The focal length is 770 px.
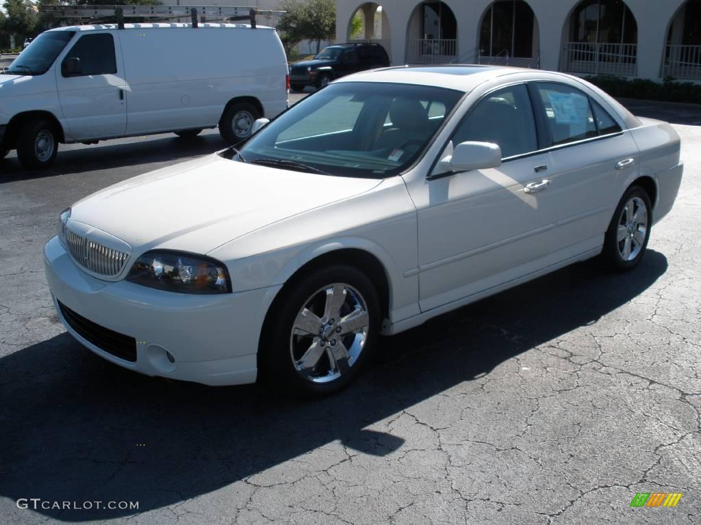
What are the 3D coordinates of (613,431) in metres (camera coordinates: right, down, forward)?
(1.32, 0.85, 3.84)

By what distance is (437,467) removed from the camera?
11.6 ft

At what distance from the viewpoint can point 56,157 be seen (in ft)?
40.7

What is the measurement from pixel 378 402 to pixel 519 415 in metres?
0.74

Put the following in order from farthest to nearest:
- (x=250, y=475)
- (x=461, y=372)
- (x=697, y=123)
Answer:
(x=697, y=123) → (x=461, y=372) → (x=250, y=475)

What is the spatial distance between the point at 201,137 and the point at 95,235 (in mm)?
11348

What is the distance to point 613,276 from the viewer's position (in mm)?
6191

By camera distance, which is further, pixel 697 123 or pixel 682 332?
pixel 697 123

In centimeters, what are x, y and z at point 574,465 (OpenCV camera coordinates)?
(103, 94, 355)

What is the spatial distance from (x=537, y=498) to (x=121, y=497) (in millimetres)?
1784

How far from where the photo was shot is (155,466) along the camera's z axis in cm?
352

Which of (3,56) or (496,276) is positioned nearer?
(496,276)

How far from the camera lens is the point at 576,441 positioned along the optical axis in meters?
3.75

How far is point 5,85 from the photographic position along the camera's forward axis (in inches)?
428

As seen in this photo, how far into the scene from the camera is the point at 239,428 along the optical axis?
12.7ft

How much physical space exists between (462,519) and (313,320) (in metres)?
1.30

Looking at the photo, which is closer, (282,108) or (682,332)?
(682,332)

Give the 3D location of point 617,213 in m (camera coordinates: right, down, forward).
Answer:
(2.05, -0.37, 5.87)

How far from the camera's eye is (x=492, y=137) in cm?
489

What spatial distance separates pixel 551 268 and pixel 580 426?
1700 millimetres

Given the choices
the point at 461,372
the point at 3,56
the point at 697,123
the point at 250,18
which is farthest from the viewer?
the point at 3,56

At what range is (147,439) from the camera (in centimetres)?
374

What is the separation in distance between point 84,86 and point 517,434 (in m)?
9.87
